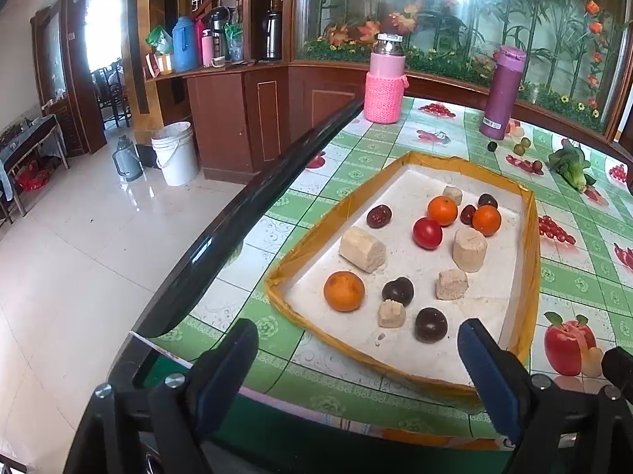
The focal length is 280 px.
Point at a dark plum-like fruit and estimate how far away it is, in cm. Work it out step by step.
Location: (400, 289)
Edges: (384, 285), (414, 294)
Apparent size = sqrt((414 - 384)^2 + (294 - 285)^2) = 31 px
True size ≈ 2.6 cm
Depth = focal length * true size / apparent size = 280 * 2.6 / 31 = 23.5 cm
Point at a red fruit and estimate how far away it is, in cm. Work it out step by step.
Location: (426, 231)
Edges: (413, 227), (442, 239)
Apparent size = sqrt((442 - 413)^2 + (239 - 227)^2) = 31 px
True size ≈ 3.1 cm
Depth = focal length * true size / apparent size = 280 * 3.1 / 31 = 28.0 cm
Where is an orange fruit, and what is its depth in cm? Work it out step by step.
Location: (344, 291)
Edges: (323, 291), (364, 291)
Apparent size = 364 - 323 = 41 px
True size ≈ 3.2 cm
Depth = focal length * true size / apparent size = 280 * 3.2 / 41 = 21.9 cm
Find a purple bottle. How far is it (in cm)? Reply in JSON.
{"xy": [511, 60], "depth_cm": 42.9}
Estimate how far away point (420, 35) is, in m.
1.075
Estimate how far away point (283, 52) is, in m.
1.196
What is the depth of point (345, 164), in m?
0.401
